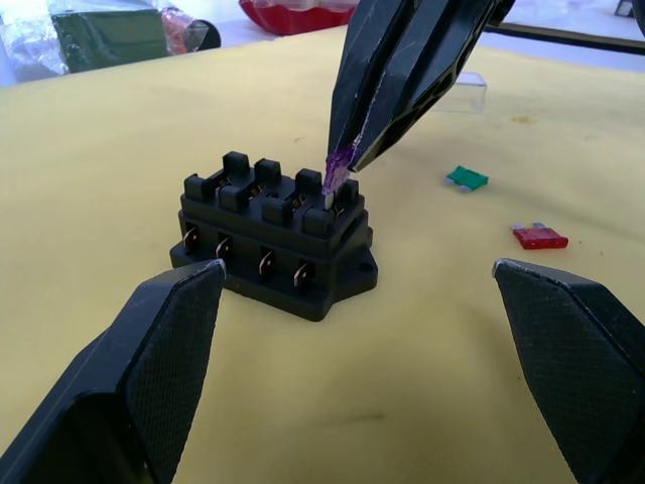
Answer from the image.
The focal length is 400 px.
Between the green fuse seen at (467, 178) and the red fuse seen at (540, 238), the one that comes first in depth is the red fuse.
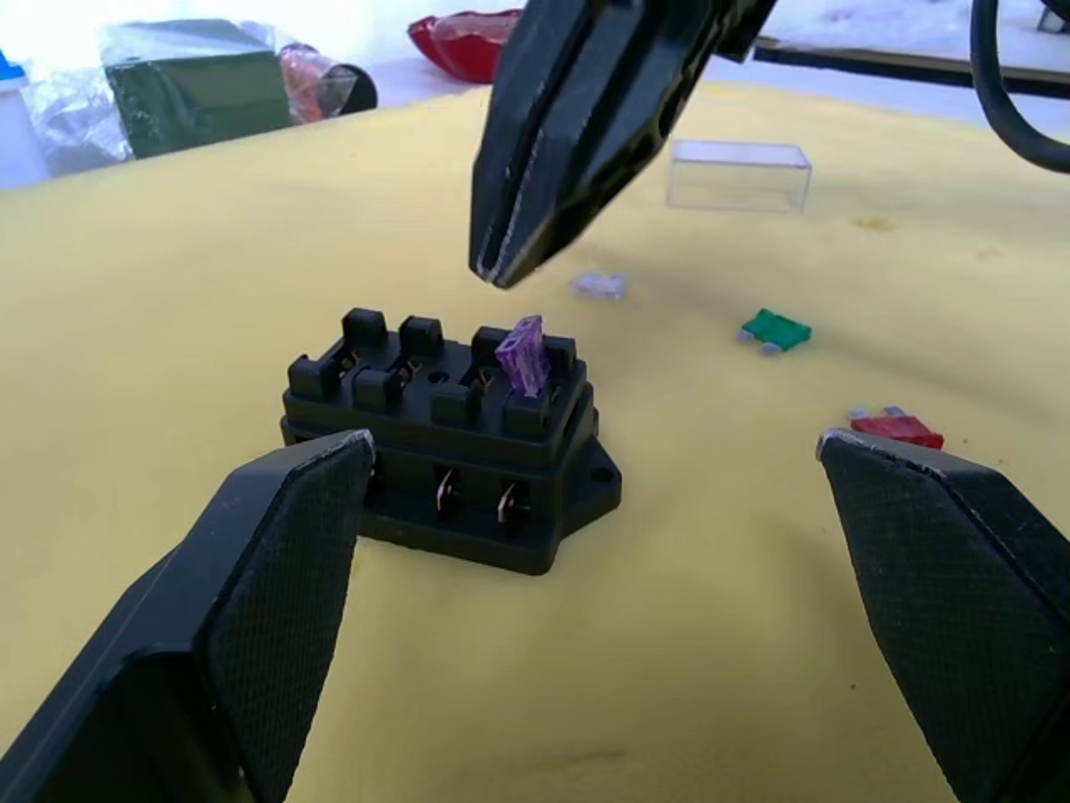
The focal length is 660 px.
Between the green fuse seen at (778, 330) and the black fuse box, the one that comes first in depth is the black fuse box.
